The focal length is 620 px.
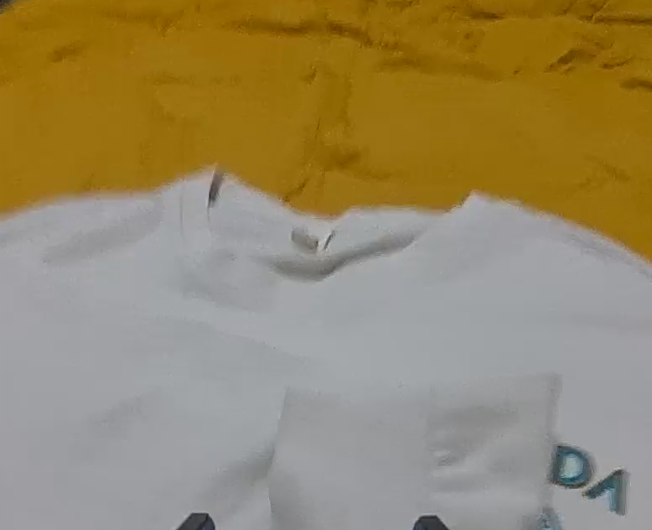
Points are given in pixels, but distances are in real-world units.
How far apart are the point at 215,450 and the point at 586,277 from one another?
193mm

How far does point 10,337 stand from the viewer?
0.876 feet

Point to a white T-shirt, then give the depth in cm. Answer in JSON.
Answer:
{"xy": [70, 387], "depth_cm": 23.9}

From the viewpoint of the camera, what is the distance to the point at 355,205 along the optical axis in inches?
15.09

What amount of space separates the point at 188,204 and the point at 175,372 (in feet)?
0.469

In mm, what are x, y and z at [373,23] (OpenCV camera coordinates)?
(66, -345, 851)

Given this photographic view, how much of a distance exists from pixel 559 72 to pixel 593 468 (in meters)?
0.571

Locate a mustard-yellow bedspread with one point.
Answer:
(406, 59)

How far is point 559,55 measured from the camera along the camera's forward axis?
0.701 metres

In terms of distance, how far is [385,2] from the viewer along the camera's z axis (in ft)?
3.347

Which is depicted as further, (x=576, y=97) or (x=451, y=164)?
(x=576, y=97)

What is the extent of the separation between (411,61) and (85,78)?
37.7cm

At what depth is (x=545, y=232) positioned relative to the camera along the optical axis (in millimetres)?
319

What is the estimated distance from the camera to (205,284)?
304 mm

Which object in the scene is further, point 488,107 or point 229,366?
point 488,107

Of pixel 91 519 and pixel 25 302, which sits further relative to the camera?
pixel 25 302

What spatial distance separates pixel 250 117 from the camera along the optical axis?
52.7 cm

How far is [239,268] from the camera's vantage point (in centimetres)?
31.4

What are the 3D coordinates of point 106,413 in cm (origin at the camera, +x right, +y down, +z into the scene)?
(-8.4, 5.4, 22.7)
